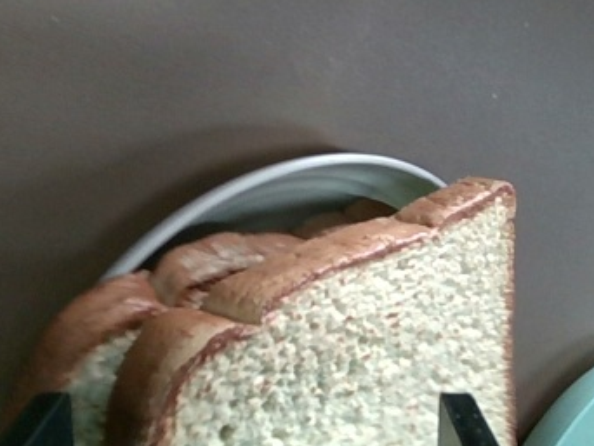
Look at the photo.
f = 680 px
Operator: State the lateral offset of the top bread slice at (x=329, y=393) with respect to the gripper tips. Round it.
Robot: 2 cm to the right.
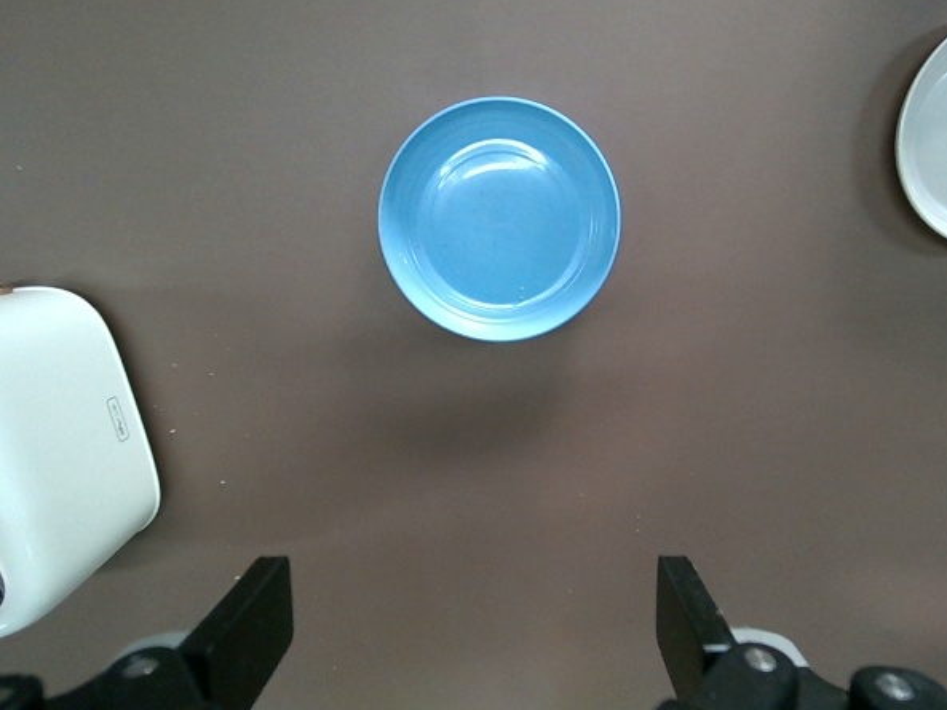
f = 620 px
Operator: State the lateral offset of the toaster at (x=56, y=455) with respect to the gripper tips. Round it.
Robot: 32 cm to the left.
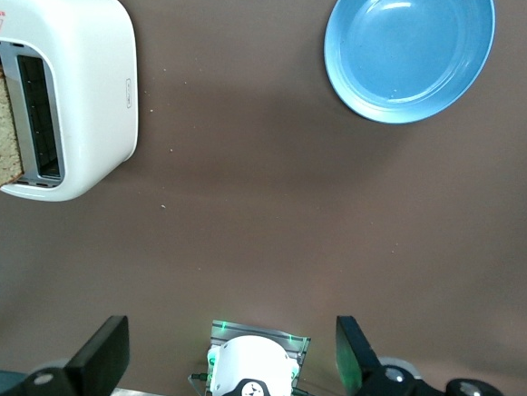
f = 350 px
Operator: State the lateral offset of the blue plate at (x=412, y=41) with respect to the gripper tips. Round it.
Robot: 21 cm to the right.
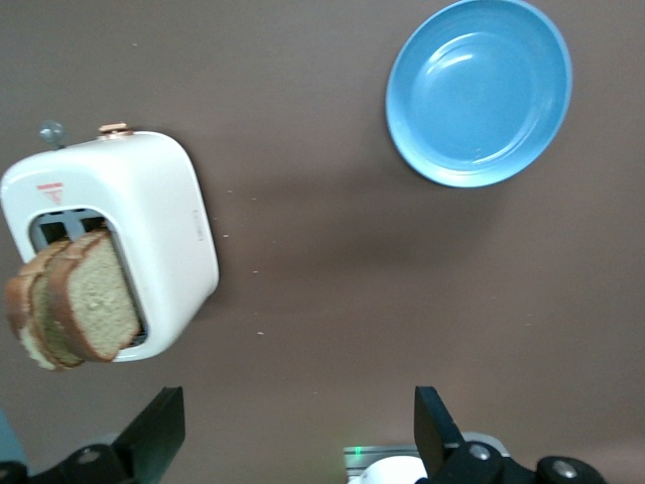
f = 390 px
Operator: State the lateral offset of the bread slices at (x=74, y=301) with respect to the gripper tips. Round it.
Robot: 20 cm to the left.
